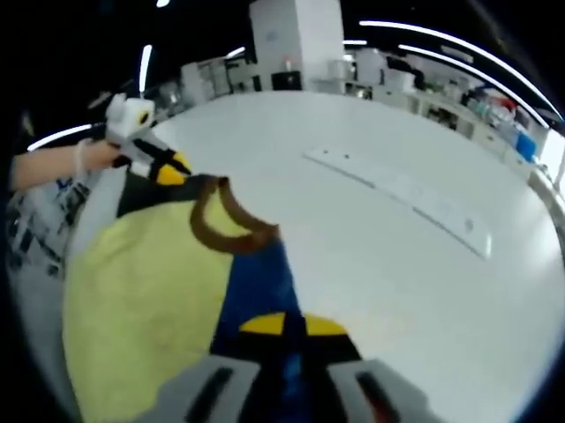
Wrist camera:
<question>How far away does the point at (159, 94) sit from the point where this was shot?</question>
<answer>316cm.</answer>
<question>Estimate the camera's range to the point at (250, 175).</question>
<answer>26cm.</answer>
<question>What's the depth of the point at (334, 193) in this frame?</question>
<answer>21cm.</answer>
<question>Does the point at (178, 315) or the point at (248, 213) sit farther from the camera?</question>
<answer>The point at (248, 213).</answer>
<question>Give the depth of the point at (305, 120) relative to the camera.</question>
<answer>42cm.</answer>
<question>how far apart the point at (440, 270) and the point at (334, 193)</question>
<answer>15cm.</answer>
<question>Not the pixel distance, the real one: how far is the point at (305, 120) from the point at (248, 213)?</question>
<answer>35cm.</answer>
